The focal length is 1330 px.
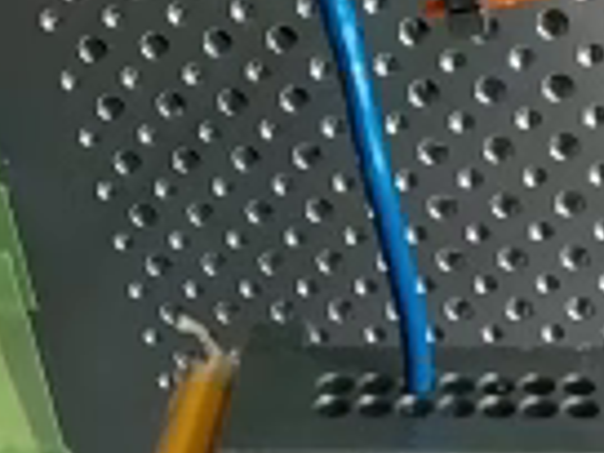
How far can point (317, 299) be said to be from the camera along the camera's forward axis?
0.446 metres

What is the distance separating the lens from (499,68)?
0.382m

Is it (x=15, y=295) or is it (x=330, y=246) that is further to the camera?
(x=15, y=295)

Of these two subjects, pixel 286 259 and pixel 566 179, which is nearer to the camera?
pixel 566 179

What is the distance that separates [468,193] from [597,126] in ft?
0.152

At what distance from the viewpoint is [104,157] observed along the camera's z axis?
43.4 cm

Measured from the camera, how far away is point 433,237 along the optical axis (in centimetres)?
42.0

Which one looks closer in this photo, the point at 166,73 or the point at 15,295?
the point at 166,73

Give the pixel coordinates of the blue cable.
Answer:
(353, 64)

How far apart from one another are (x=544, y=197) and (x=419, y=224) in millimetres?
41

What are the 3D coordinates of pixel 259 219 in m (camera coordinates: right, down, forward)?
(-0.013, -0.002, 0.436)

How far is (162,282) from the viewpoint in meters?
0.457

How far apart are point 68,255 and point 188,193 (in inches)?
2.11

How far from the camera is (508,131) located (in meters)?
0.393

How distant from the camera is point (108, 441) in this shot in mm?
508

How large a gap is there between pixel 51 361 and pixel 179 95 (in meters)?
0.128

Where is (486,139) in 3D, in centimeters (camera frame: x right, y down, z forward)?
(5.5, -2.6, 39.6)

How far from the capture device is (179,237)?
1.474 ft

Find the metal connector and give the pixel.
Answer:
(450,415)
